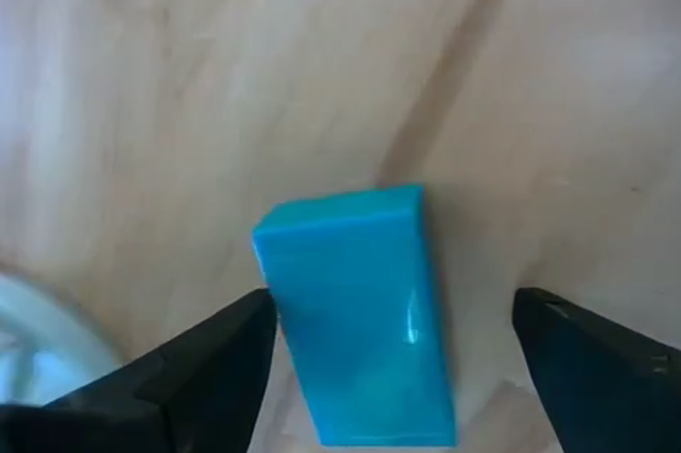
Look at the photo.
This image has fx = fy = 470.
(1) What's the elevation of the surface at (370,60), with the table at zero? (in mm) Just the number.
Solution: 0
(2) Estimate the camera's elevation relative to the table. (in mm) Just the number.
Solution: 91
